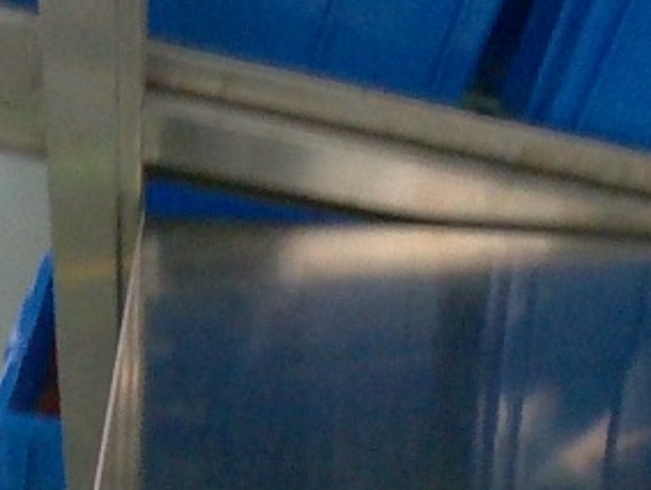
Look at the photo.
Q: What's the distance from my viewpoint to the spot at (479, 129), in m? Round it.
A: 0.73 m from the camera.
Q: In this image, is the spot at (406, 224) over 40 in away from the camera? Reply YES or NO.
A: NO.
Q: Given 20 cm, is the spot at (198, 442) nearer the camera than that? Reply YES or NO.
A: NO.
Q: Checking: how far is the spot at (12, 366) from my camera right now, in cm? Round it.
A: About 95 cm from the camera.
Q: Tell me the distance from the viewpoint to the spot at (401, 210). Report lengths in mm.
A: Maybe 708 mm.
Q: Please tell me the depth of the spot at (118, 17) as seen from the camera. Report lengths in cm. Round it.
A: 61 cm.
